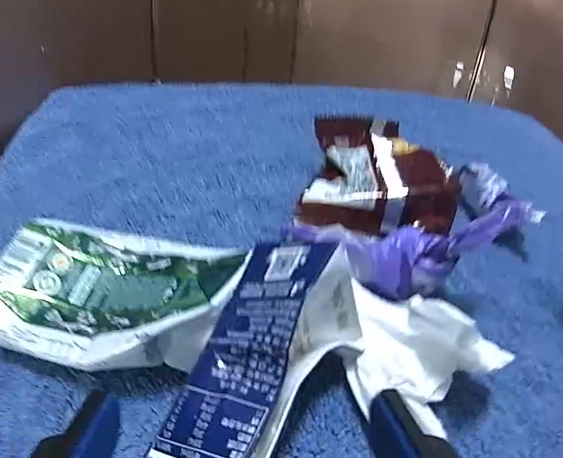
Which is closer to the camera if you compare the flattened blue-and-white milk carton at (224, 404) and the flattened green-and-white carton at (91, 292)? The flattened blue-and-white milk carton.
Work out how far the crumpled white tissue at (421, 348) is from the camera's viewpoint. Around 17.3cm.
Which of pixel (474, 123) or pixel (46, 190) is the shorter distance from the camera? Pixel (46, 190).
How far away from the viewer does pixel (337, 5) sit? Around 94.2cm.
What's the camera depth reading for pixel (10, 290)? Around 17.5cm.
